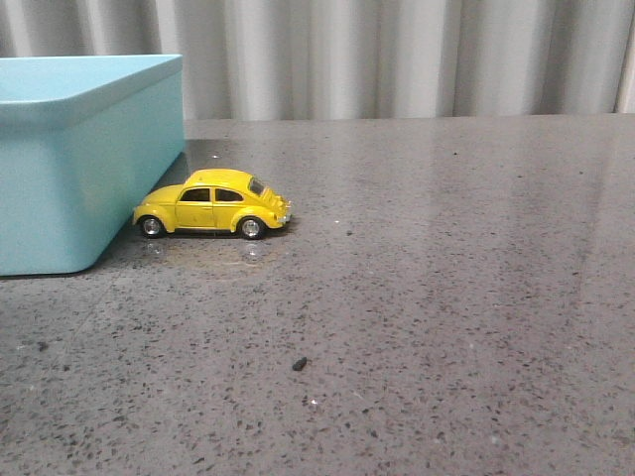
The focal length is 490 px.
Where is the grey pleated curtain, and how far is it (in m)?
(341, 58), 0.690 m
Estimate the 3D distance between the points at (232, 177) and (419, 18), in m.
0.488
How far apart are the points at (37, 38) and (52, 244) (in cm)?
56.5
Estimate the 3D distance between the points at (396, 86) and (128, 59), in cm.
39.7
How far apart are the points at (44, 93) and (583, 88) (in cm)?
71.2
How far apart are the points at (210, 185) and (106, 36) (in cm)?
49.7
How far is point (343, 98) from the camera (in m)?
0.711
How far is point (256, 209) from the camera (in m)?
0.328
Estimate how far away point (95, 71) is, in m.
0.530
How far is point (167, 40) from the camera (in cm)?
69.3
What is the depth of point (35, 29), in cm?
69.0
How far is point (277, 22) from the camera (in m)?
0.696
